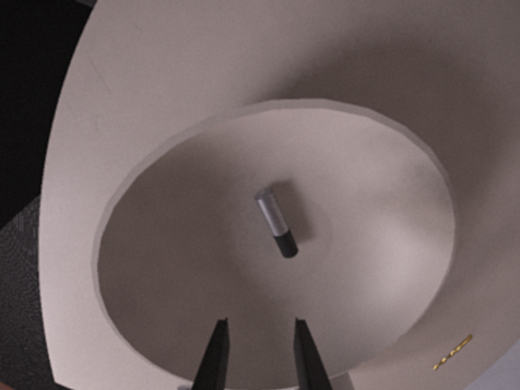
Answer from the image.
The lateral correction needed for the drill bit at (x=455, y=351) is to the right.
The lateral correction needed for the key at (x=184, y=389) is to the left.
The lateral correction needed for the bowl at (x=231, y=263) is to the left.
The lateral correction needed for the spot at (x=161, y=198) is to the left.
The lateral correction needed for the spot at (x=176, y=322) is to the left.
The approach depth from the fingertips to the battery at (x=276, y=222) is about 4.9 cm.
